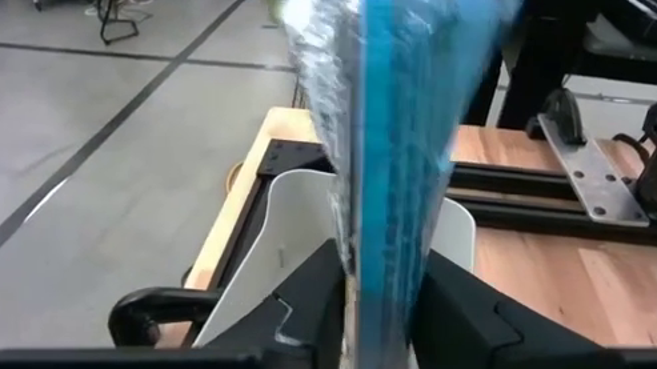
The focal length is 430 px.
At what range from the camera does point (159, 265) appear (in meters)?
1.409

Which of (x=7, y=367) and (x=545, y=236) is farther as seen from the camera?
(x=545, y=236)

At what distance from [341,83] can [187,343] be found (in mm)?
255

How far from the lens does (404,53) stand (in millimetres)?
62

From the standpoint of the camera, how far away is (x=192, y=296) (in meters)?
0.275

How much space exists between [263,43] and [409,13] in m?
3.046

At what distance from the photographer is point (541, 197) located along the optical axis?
41.4 centimetres

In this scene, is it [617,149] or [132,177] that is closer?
[617,149]

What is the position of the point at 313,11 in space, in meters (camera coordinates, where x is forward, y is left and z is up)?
(0.066, 0.002, 0.027)

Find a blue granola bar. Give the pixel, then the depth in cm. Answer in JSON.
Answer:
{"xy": [395, 139], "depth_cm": 6.8}

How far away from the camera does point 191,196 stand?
168.3 centimetres

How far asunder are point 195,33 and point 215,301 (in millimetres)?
3066

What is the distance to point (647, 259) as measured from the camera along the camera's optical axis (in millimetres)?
362

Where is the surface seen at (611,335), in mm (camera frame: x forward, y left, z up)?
(303, -201, -107)

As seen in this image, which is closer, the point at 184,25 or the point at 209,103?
the point at 209,103

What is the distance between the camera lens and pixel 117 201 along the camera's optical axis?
5.391ft

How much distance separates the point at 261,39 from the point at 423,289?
3093 millimetres

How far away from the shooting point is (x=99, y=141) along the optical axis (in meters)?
1.954
